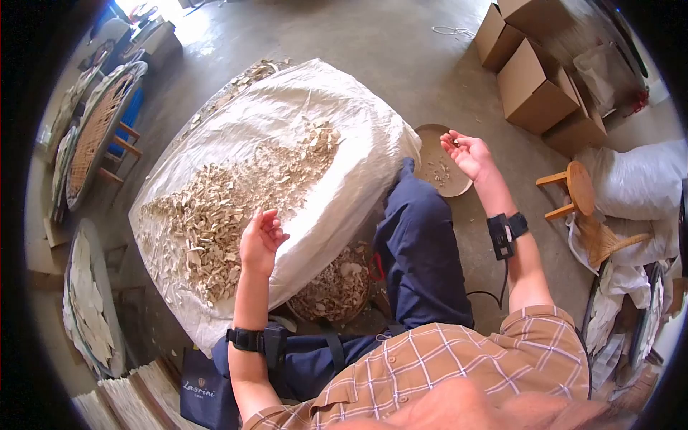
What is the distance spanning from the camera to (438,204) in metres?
0.339

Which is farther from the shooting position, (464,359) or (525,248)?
(525,248)

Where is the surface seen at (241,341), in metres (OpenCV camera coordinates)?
(-0.184, 0.176, 0.274)

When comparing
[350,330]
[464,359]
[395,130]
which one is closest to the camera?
[464,359]

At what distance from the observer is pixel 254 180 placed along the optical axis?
0.474 metres

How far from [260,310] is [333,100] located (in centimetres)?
49.5

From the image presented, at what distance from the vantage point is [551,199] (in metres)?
0.816

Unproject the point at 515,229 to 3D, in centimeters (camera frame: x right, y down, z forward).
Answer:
(25.6, 0.2, 29.6)

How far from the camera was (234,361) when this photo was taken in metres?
0.263

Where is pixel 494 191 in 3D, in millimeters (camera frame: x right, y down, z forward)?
(229, -63, 323)

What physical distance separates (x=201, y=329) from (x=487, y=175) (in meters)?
0.745

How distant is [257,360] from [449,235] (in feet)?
1.222

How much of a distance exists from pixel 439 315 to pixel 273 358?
0.309m

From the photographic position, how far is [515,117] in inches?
31.63

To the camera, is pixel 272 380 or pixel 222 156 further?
pixel 222 156

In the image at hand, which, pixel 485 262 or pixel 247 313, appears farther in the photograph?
pixel 485 262

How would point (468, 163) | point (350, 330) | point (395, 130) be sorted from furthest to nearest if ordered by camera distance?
point (350, 330) → point (395, 130) → point (468, 163)

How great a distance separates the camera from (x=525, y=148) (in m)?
0.826

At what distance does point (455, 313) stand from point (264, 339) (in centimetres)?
34.1

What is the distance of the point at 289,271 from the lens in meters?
0.451

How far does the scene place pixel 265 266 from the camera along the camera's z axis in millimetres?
330

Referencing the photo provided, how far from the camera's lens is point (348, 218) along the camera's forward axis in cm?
48.0

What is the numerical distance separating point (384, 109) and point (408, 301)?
0.444 metres
